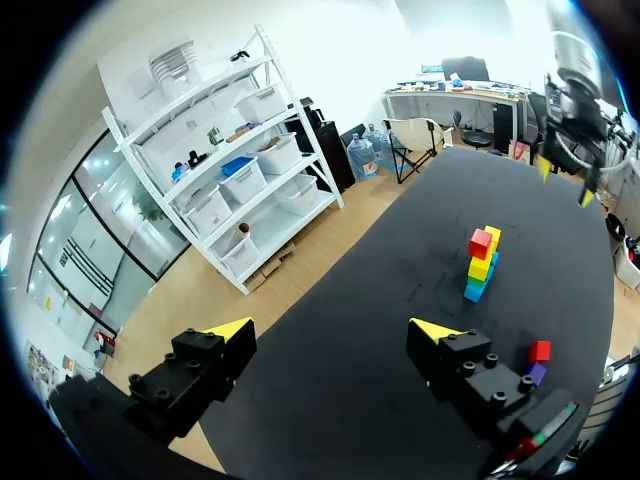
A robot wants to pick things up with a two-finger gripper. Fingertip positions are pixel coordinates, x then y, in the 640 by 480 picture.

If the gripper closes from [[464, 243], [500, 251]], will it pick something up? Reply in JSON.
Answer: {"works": true}

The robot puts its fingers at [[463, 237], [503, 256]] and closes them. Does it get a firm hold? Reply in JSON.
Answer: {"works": true}

